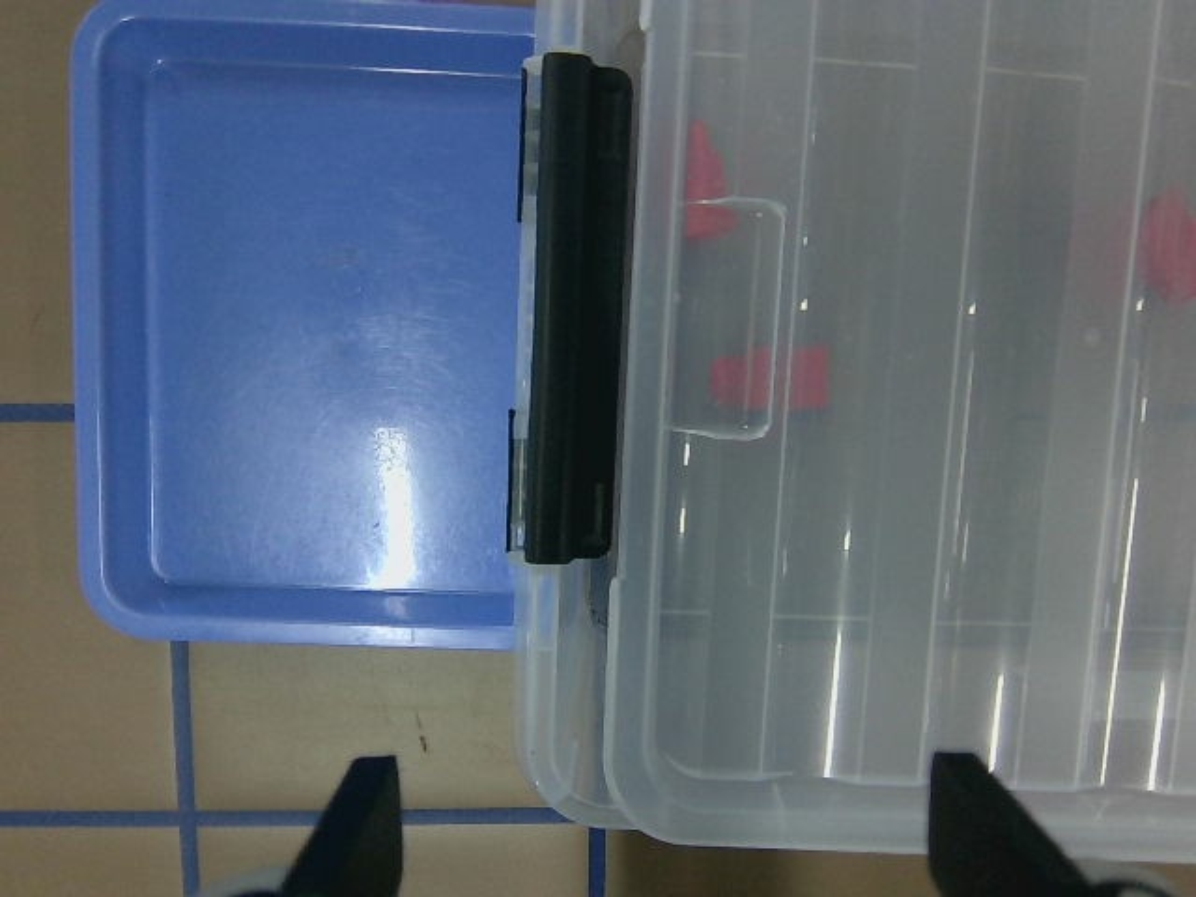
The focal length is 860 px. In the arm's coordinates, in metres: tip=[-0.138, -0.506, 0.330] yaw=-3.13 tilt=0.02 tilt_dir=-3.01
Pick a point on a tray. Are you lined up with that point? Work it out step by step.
Tray: pixel (320, 337)
Spot straight below the gripper: (626, 565)
Offset right in the picture ≈ -0.157 m
Offset up in the picture ≈ 0.089 m
Picture right, in the arm's axes = (cos(yaw), sin(yaw)) = (cos(-3.13), sin(-3.13)) = (-1.000, -0.012)
Picture up, in the arm's axes = (-sin(yaw), cos(yaw)) = (0.012, -1.000)
Move = offset right × picture right + offset up × picture up = -0.157 × (-1.000, -0.012) + 0.089 × (0.012, -1.000) = (0.158, -0.087) m
New position = tip + move = (-0.138, -0.506) + (0.158, -0.087) = (0.020, -0.593) m
Length of the move = √(0.158² + (-0.087)²) = 0.180 m
Lined up (within 0.02 m)? 0.180 ≥ 0.02, so no
